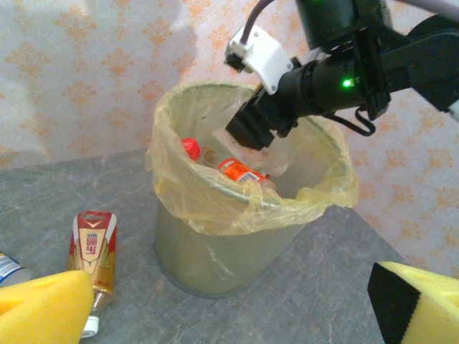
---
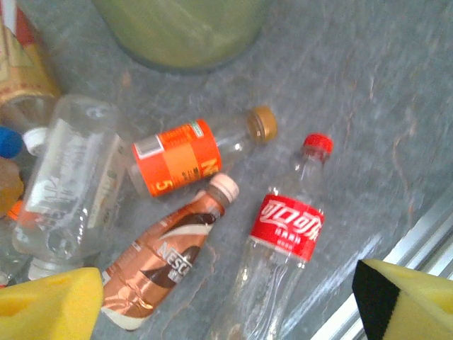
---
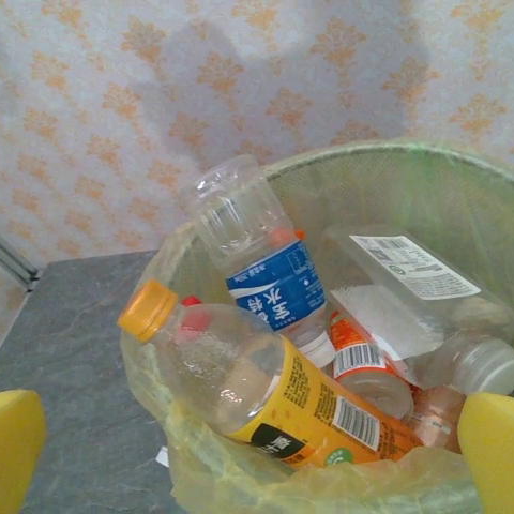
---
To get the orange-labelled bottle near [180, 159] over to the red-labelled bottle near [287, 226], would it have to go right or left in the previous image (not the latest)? right
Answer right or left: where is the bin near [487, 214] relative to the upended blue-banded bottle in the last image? right
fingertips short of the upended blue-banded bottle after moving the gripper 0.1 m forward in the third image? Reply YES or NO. YES
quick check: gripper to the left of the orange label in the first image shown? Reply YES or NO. YES
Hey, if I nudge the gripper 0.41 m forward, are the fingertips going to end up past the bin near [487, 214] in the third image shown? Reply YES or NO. YES
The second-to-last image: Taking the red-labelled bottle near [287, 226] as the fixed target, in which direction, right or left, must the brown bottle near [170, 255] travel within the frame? right
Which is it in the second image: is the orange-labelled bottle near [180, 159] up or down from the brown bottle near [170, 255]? up
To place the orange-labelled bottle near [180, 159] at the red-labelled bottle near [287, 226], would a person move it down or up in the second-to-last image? down
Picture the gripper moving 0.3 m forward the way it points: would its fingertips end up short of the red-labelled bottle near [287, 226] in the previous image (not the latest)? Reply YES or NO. NO
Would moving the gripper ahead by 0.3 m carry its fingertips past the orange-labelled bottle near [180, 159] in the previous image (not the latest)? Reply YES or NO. YES
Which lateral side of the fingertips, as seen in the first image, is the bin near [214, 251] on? left
